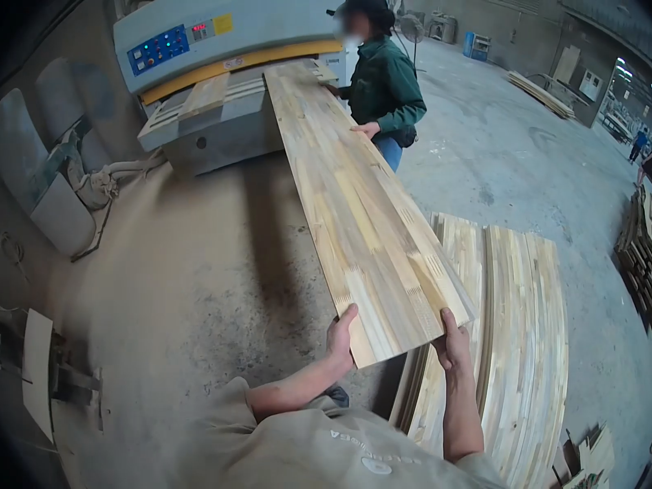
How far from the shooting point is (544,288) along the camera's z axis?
107.2 cm

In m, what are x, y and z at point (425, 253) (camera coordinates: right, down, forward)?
(0.242, 0.022, 0.572)

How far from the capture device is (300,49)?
1.609 metres

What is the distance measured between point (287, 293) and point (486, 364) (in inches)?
51.26

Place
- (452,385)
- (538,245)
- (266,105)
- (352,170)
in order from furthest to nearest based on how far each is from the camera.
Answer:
(266,105), (538,245), (352,170), (452,385)

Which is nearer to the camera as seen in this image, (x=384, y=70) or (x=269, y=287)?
(x=384, y=70)

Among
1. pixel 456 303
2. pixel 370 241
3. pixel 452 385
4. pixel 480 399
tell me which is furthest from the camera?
pixel 480 399

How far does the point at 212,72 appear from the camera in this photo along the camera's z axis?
161.1 cm

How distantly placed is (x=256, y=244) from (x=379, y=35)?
5.377 ft

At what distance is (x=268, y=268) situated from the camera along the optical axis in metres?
1.795

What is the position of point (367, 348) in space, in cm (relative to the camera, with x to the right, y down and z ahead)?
(8.0, 20.7, 46.0)

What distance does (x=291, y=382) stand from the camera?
1.347ft

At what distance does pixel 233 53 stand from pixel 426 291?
2216mm

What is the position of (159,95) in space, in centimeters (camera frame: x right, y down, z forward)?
(-153.1, -134.7, 157.9)

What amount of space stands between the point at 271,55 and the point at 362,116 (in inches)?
51.92

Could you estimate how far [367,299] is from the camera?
519 mm

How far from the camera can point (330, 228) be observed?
0.630 m

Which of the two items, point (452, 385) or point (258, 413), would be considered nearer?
point (258, 413)

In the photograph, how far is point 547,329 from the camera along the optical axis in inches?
36.91

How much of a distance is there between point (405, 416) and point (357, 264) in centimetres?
91.9

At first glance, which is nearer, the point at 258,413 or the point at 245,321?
the point at 258,413

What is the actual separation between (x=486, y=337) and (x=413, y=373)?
42.7 centimetres

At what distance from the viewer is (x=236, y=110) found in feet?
4.402
